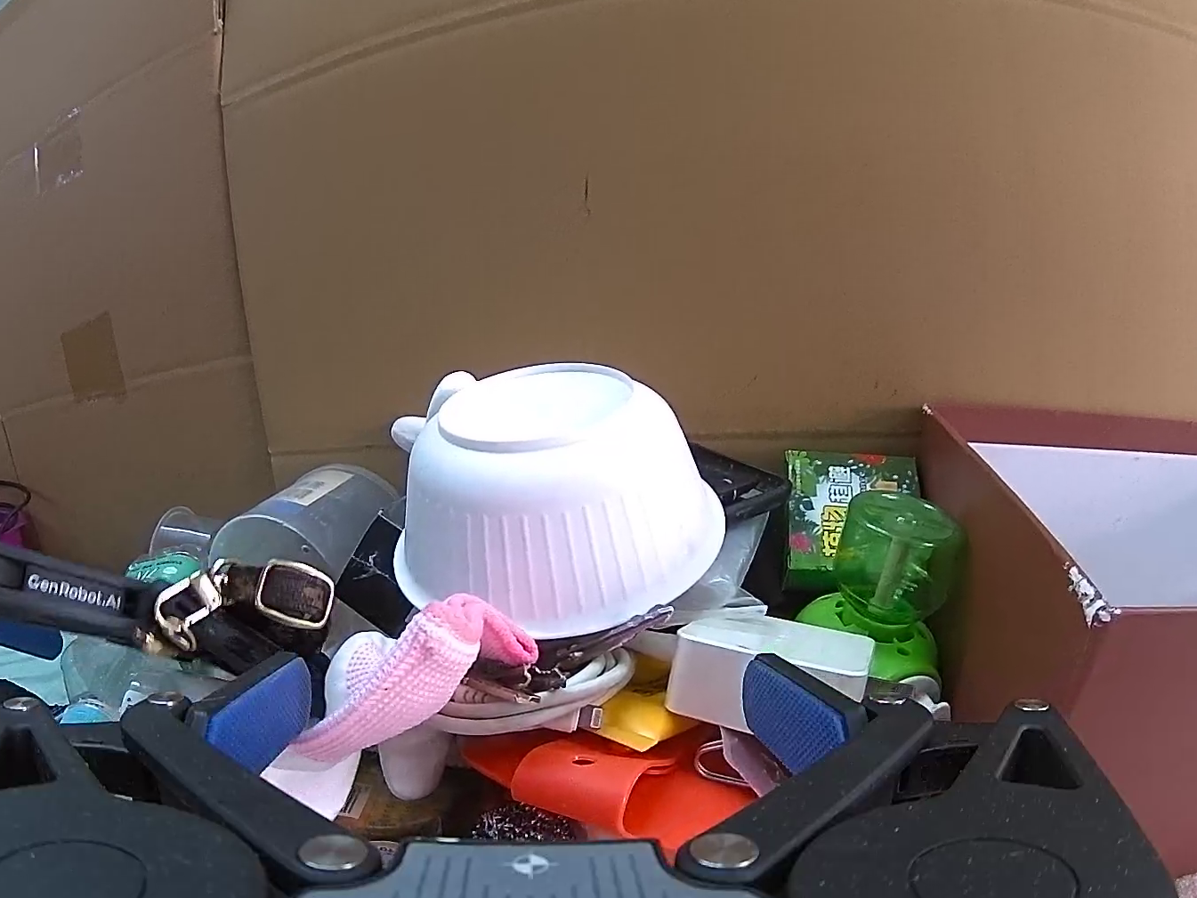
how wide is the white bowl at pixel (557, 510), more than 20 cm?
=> no
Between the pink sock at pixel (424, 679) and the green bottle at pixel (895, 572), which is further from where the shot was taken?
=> the green bottle
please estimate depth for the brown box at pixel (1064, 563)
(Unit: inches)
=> ~4.7 in
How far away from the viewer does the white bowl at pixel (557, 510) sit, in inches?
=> ~7.3 in
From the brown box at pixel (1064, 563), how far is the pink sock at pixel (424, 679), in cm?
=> ~15.7 cm
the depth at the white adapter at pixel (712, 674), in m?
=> ~0.172 m
